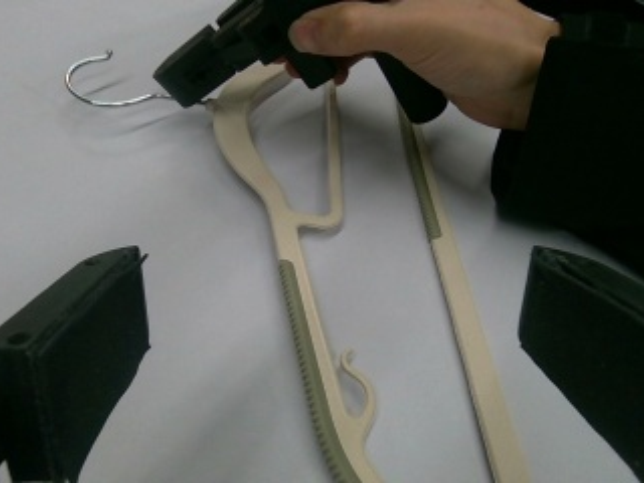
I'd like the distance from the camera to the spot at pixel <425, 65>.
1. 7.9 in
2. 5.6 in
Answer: 1
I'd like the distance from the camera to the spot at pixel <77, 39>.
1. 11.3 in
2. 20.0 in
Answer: 1
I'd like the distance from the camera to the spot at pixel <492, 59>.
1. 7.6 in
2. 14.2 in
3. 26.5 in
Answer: 1
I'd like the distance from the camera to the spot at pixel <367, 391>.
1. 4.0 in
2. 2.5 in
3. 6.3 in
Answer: 3
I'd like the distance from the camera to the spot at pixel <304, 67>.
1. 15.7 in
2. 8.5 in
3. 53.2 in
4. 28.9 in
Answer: 2
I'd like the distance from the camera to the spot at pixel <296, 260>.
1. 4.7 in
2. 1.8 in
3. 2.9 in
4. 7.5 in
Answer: 4
